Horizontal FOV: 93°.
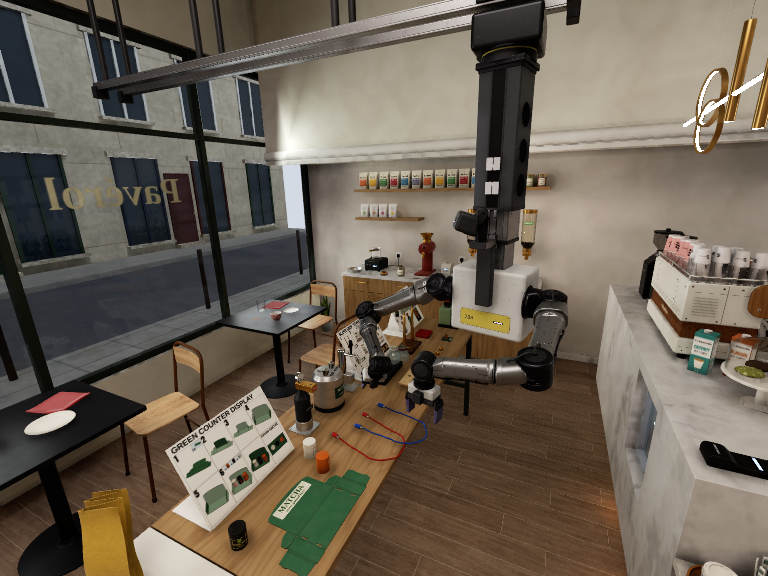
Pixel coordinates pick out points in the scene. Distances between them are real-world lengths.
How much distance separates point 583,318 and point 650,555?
2.662 meters

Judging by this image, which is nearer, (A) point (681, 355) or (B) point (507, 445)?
(A) point (681, 355)

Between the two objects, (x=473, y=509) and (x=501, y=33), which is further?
(x=473, y=509)

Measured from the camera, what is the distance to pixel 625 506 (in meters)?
1.857

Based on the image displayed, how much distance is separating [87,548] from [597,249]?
3.991 metres

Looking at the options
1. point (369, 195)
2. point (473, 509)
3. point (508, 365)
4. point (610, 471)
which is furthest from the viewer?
point (369, 195)

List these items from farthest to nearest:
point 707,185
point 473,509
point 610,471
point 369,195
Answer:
point 369,195
point 707,185
point 610,471
point 473,509

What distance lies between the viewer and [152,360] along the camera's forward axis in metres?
3.051

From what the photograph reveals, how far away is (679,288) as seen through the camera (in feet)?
5.935

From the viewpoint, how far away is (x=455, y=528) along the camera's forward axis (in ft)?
6.726

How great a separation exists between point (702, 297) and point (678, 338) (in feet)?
0.733

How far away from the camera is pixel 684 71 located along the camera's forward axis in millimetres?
2398

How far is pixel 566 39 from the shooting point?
103.02 inches

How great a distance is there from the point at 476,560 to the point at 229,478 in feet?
4.531

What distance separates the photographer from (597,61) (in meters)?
2.575

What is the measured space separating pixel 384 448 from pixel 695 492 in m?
1.036

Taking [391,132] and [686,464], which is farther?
[391,132]

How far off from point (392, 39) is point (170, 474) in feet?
9.497

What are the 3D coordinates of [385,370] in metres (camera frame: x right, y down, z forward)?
(0.006, 0.336, 1.491)

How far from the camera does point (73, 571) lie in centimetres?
186.9

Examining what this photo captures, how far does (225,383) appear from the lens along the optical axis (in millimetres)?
3618

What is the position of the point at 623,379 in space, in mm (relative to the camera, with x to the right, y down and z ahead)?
(1450, 554, 2215)

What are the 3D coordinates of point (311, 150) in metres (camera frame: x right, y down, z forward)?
(-0.731, -1.387, 3.690)
